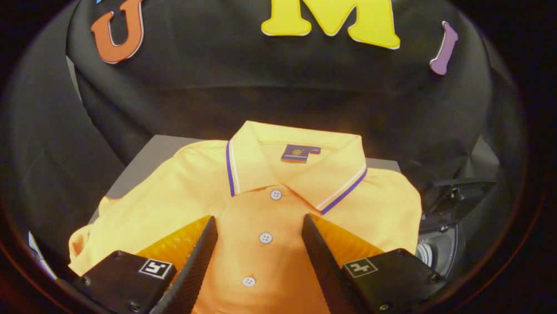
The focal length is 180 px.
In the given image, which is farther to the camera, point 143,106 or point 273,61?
point 143,106

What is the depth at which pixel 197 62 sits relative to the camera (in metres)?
0.40

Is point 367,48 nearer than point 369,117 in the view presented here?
Yes

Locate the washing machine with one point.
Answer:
(438,248)

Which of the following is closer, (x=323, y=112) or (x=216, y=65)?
(x=216, y=65)

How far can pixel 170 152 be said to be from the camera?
0.21 m

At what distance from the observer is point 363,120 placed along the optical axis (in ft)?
1.74

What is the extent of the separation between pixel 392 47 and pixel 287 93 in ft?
1.20

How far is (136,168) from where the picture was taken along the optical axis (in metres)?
0.18

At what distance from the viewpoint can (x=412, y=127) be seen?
1.721ft

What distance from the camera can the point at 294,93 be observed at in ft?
1.58

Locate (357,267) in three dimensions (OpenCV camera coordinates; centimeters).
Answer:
(4.1, 6.3, 6.6)

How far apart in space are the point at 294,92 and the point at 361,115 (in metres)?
0.23

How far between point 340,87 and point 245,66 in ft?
0.89

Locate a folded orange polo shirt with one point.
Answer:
(180,194)

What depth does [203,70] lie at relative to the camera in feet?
1.38

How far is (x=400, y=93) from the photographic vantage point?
43.9 centimetres

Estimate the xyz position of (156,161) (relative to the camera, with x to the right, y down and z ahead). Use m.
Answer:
(-0.159, 0.008, 0.195)

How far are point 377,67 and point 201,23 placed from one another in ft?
1.64
